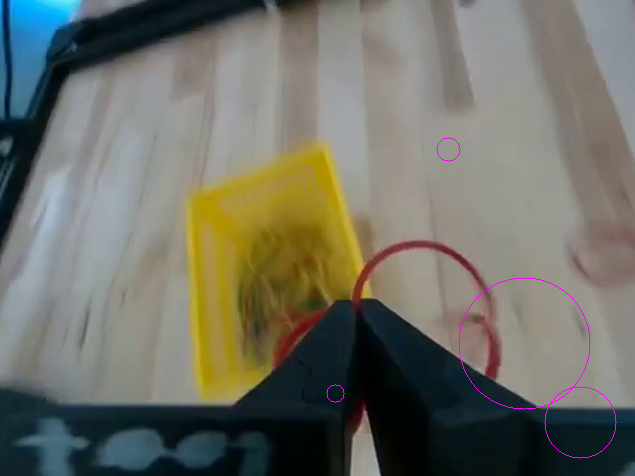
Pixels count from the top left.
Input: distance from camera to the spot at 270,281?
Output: 0.33 metres.
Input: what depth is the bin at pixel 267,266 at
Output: 0.34 metres.
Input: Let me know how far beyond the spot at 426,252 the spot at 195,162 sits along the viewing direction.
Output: 0.12 metres.
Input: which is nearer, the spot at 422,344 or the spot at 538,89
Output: The spot at 422,344.
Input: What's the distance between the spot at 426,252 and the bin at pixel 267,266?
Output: 0.12 metres.
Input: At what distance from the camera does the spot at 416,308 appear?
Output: 0.30 metres.
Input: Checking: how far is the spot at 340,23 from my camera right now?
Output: 0.46 metres.
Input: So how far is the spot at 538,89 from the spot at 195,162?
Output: 0.30 metres.
